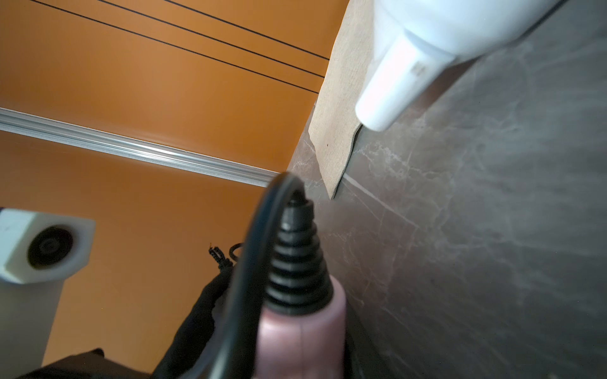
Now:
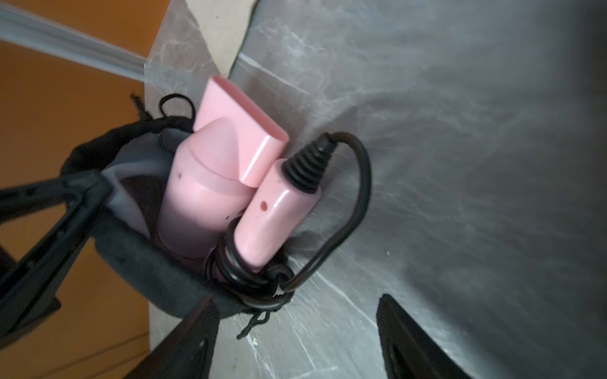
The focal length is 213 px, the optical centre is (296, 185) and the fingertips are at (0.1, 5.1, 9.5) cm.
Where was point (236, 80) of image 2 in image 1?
[340, 199]
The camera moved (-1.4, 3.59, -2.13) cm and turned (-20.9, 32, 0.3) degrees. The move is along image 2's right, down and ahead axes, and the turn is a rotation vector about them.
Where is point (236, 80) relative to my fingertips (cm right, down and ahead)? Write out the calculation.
Match in image 1: (340, 199)
Lens distortion: small, but non-square pixels can throw off triangulation
Estimated depth ≈ 22.3 cm
Right of the camera ≈ -6.3 cm
Down from the camera ≈ -10.2 cm
Offset = (right, down, depth) − fingertips = (-6.3, -10.2, 22.3) − (0.1, 5.1, 9.5) = (-6.4, -15.3, 12.8) cm
Between the fingers? no
